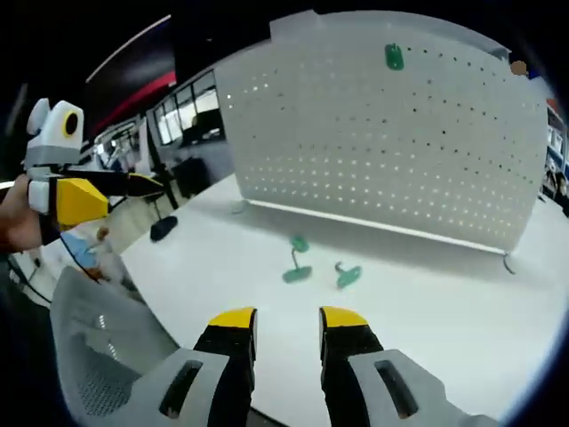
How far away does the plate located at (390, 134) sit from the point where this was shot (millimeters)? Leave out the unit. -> 243
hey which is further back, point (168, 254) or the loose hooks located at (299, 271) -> point (168, 254)
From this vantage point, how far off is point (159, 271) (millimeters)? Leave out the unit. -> 322
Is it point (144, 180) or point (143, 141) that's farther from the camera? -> point (143, 141)
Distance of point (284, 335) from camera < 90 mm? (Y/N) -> N.
